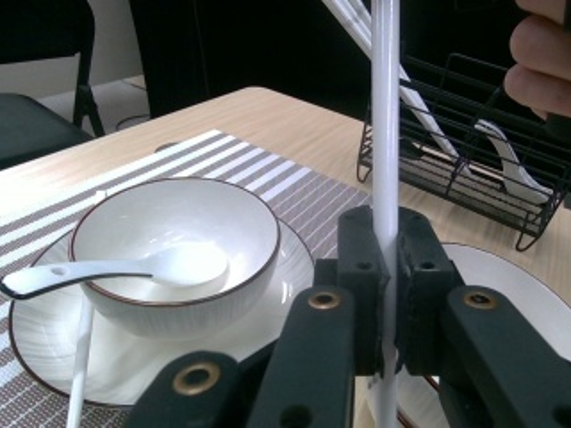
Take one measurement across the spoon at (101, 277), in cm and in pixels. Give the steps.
Actual span ≈ 12.6 cm
Edge pixels: (5, 292), (225, 259)
Span in the image = √((225 - 5)² + (292 - 259)²) = 222 px
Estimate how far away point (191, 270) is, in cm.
25.1
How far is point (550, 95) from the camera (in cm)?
15.9
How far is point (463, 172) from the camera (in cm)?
47.6
